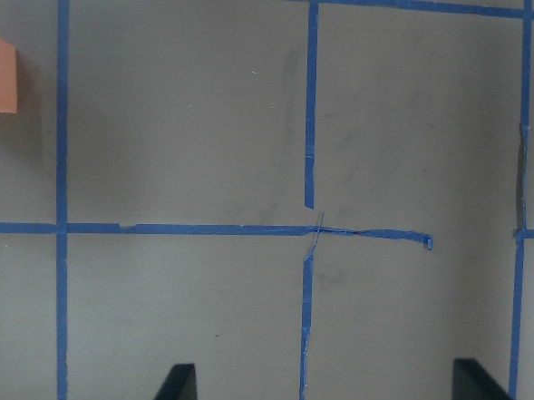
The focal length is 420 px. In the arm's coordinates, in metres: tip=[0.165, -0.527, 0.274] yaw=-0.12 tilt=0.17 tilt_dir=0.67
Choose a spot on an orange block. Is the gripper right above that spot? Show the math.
Orange block: pixel (7, 52)
Where the gripper would land: (272, 279)
Offset right in the picture ~ -0.242 m
Offset up in the picture ~ 0.222 m
Picture right, in the arm's axes = (cos(yaw), sin(yaw)) = (cos(-0.12), sin(-0.12)) = (0.993, -0.120)
Picture up, in the arm's axes = (-sin(yaw), cos(yaw)) = (0.120, 0.993)
Move = offset right * picture right + offset up * picture up = -0.242 * (0.993, -0.120) + 0.222 * (0.120, 0.993) = (-0.214, 0.249) m
New position = tip + move = (0.165, -0.527) + (-0.214, 0.249) = (-0.049, -0.278) m
Length of the move = sqrt((-0.214)**2 + 0.249**2) = 0.328 m
Lined up (within 0.02 m)? 0.328 >= 0.02, so no
